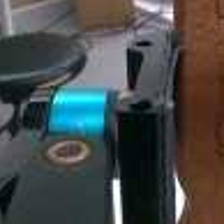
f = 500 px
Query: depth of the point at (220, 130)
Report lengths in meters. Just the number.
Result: 0.096
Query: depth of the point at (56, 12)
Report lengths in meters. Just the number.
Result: 2.799
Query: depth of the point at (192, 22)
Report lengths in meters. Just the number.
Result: 0.089
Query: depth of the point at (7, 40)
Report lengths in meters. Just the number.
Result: 1.478
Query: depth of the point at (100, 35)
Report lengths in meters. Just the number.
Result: 2.513
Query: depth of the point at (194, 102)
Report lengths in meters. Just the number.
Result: 0.095
